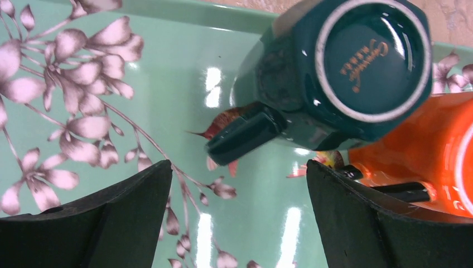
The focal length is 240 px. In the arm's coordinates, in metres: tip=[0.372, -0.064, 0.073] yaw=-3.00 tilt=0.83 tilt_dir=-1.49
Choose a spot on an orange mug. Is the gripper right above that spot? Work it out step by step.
Orange mug: pixel (424, 151)
Spot straight below the gripper: (234, 170)
Error right in the picture ≈ 0.111 m
Error up in the picture ≈ 0.018 m
Picture right, in the arm's axes = (cos(yaw), sin(yaw)) = (cos(-3.00), sin(-3.00)) = (-0.990, -0.141)
Picture up, in the arm's axes = (-sin(yaw), cos(yaw)) = (0.141, -0.990)
Move = error right * picture right + error up * picture up = 0.111 * (-0.990, -0.141) + 0.018 * (0.141, -0.990) = (-0.107, -0.033) m
Goal = tip + move = (0.372, -0.064) + (-0.107, -0.033) = (0.265, -0.097) m
Length of the move = sqrt((-0.107)^2 + (-0.033)^2) = 0.112 m
Lined up (within 0.02 m)? 0.112 >= 0.02, so no
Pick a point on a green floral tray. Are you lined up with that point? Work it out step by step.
Green floral tray: pixel (168, 50)
Spot straight below the gripper: (234, 170)
Error right in the picture ≈ -0.051 m
Error up in the picture ≈ 0.095 m
Picture right, in the arm's axes = (cos(yaw), sin(yaw)) = (cos(-3.00), sin(-3.00)) = (-0.990, -0.141)
Picture up, in the arm's axes = (-sin(yaw), cos(yaw)) = (0.141, -0.990)
Move = error right * picture right + error up * picture up = -0.051 * (-0.990, -0.141) + 0.095 * (0.141, -0.990) = (0.064, -0.087) m
Goal = tip + move = (0.372, -0.064) + (0.064, -0.087) = (0.436, -0.151) m
Length of the move = sqrt(0.064^2 + (-0.087)^2) = 0.108 m
Lined up (within 0.02 m)? 0.108 >= 0.02, so no
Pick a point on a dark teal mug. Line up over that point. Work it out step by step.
Dark teal mug: pixel (357, 67)
Spot straight below the gripper: (234, 170)
Error right in the picture ≈ 0.044 m
Error up in the picture ≈ 0.052 m
Picture right, in the arm's axes = (cos(yaw), sin(yaw)) = (cos(-3.00), sin(-3.00)) = (-0.990, -0.141)
Picture up, in the arm's axes = (-sin(yaw), cos(yaw)) = (0.141, -0.990)
Move = error right * picture right + error up * picture up = 0.044 * (-0.990, -0.141) + 0.052 * (0.141, -0.990) = (-0.036, -0.058) m
Goal = tip + move = (0.372, -0.064) + (-0.036, -0.058) = (0.336, -0.122) m
Length of the move = sqrt((-0.036)^2 + (-0.058)^2) = 0.068 m
Lined up before moving (within 0.02 m)? 0.068 >= 0.02, so no
